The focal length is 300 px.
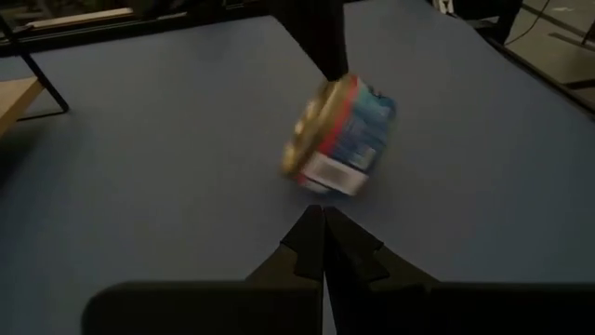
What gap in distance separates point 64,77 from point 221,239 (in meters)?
0.39

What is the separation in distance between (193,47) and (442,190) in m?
0.39

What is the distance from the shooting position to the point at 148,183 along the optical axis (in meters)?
0.26

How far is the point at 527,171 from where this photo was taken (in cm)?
22.6

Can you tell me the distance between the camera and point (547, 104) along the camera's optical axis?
0.28 metres

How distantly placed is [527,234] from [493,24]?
20.80 inches

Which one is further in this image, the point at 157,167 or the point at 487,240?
the point at 157,167

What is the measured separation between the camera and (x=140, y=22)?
49.0cm

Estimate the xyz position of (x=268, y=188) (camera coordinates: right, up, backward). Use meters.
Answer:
(-0.025, -0.014, -0.241)

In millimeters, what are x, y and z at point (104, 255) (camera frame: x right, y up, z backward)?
(-139, -61, -212)

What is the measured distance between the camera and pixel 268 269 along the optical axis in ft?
0.20

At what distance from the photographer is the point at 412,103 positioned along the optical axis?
298 mm

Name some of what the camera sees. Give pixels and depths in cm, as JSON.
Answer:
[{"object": "gold-lidded tin", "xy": [340, 135], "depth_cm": 17.2}]

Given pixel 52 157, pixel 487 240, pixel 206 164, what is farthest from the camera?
pixel 52 157

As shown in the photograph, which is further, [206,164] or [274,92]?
[274,92]

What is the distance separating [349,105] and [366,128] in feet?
0.06

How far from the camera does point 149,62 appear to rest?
42.3 centimetres

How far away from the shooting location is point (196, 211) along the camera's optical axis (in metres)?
0.23
